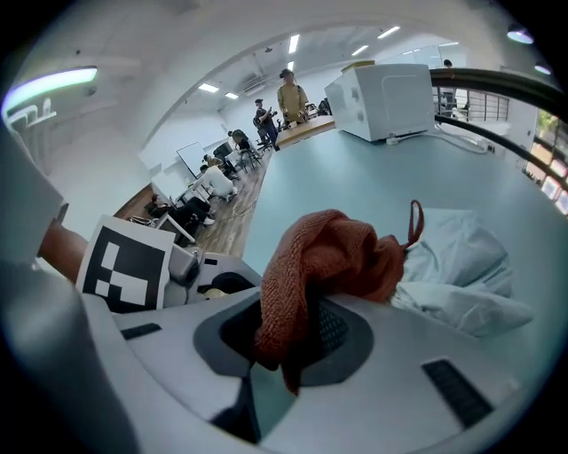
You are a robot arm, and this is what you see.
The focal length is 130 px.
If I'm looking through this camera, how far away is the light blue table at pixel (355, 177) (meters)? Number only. 0.298
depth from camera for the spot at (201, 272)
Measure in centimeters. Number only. 11.9
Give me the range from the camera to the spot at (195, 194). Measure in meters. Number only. 2.931
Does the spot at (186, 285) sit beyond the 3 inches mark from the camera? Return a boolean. true
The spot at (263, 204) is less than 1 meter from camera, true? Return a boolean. true
